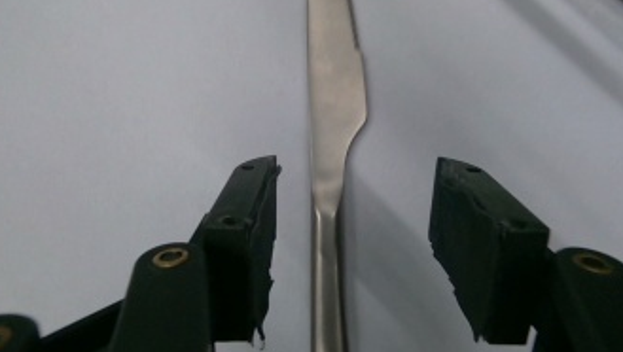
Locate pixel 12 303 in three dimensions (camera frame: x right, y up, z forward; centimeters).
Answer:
(-10.6, -4.5, 14.7)

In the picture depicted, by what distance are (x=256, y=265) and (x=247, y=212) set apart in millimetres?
10

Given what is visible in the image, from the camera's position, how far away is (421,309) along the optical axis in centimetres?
13.9

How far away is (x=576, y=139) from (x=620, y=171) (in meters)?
0.018

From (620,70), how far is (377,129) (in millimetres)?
89

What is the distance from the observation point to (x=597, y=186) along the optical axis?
0.140 m

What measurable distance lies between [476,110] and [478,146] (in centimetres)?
1.3

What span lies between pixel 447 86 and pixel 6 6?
0.565 ft

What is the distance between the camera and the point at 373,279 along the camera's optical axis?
0.141 metres

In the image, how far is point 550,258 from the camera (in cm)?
7.0

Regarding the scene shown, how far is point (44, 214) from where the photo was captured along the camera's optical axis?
5.87 inches

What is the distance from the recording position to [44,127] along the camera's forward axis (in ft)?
0.499

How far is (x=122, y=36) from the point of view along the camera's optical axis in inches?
6.07

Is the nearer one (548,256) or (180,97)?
(548,256)

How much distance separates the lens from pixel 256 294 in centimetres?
7.8

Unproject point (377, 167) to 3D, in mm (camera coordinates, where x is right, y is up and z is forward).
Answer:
(23, 3, 144)

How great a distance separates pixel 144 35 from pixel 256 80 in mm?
47

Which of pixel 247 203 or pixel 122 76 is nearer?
pixel 247 203

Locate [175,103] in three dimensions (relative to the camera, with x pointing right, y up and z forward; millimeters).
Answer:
(-50, 27, 151)

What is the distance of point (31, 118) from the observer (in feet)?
0.501

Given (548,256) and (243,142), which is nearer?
(548,256)
